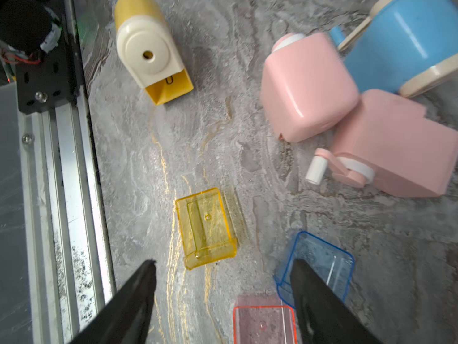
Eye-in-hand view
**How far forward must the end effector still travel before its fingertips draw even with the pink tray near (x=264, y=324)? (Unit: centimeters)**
4.6 cm

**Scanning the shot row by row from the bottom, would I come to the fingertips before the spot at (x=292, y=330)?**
no

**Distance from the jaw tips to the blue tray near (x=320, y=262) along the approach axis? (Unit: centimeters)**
7.4 cm

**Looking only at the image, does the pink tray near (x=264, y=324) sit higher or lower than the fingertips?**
lower

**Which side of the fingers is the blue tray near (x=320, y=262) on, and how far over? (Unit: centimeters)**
9.0 cm to the right

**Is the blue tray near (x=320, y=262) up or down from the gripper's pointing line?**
down

